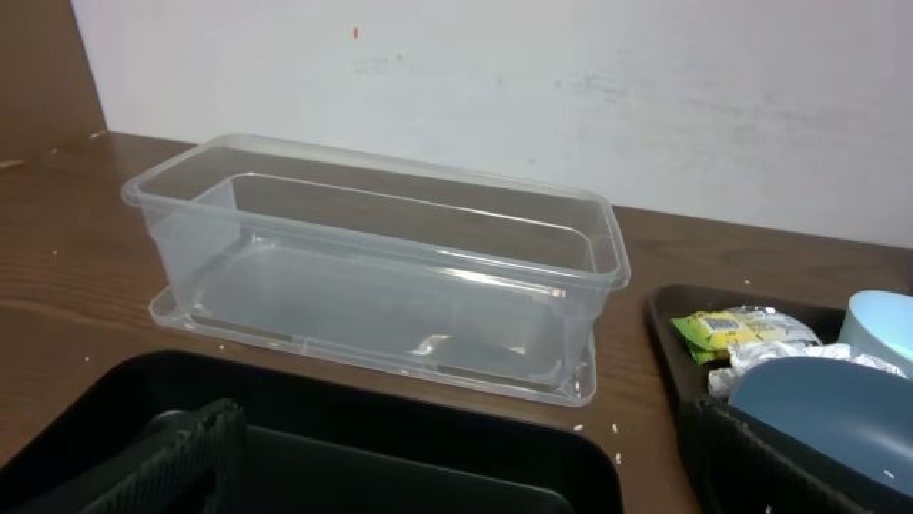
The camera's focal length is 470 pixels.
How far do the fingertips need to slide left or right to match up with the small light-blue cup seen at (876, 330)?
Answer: 31.5 cm right to line up with the small light-blue cup seen at (876, 330).
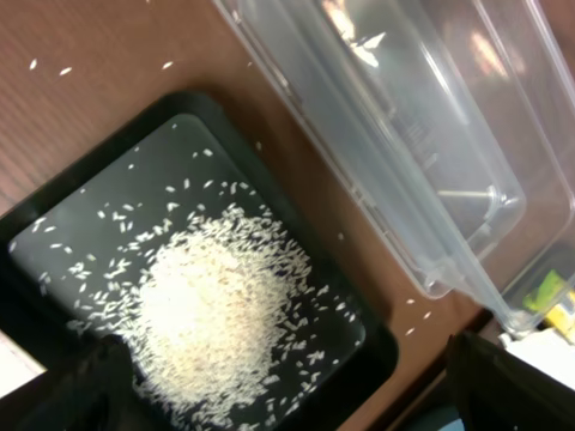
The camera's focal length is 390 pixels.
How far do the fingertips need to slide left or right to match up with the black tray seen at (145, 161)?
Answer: 9.9 cm left to line up with the black tray seen at (145, 161).
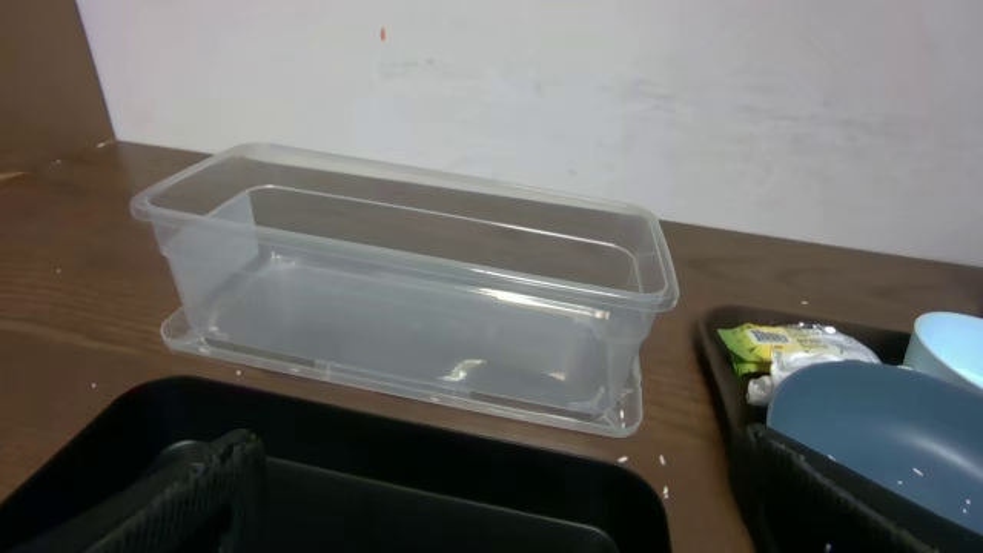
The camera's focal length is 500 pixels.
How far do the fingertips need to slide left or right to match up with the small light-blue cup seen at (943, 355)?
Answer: 31.1 cm right to line up with the small light-blue cup seen at (943, 355).
